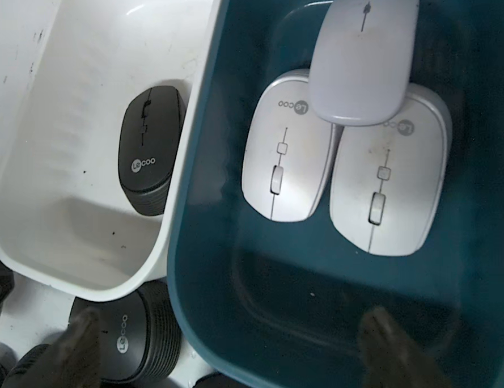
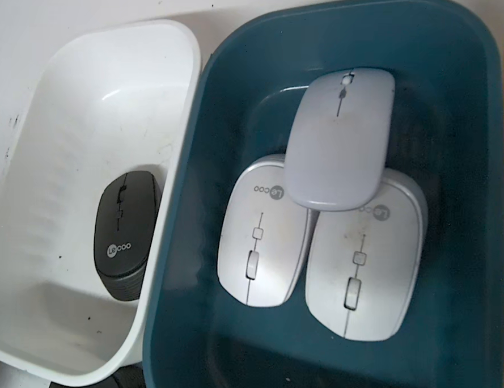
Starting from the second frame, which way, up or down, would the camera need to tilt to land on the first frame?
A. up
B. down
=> B.
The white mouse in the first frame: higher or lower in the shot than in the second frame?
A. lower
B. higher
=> B.
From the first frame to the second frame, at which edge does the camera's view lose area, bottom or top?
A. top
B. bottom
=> B.
